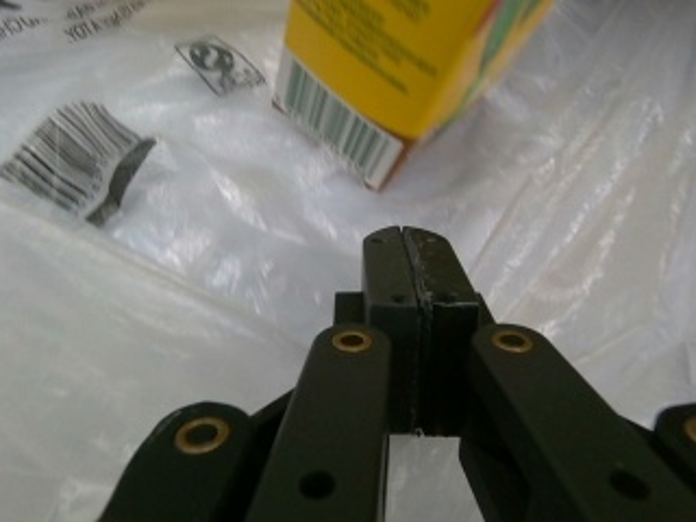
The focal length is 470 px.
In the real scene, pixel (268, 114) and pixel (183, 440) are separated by 9.8 centimetres, point to point.
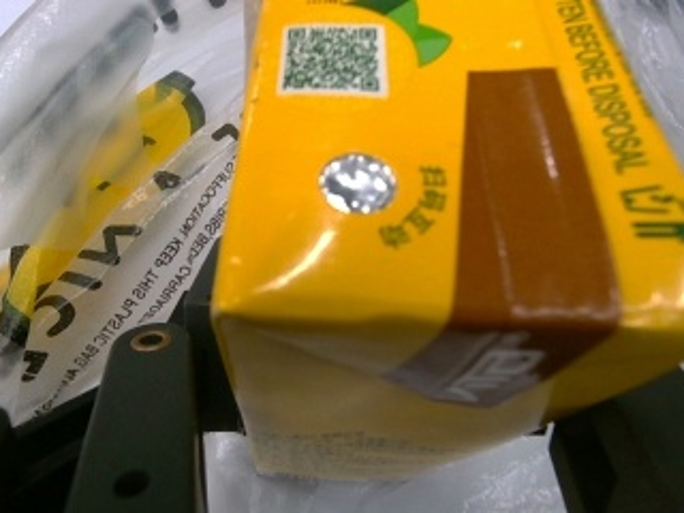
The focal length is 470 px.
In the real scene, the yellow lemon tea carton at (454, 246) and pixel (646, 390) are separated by 4.2 centimetres, point to point.
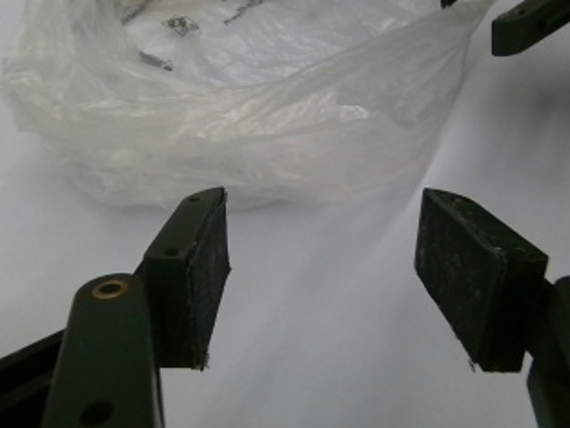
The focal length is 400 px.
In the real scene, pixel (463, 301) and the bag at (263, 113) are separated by 11.8 centimetres, point to point.
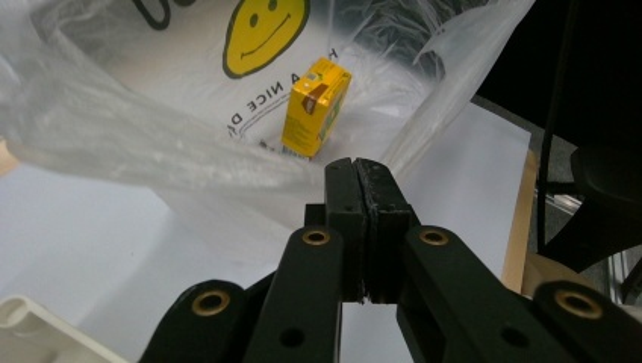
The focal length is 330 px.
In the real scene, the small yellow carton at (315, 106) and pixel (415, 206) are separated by 17.8 centimetres, point to point.
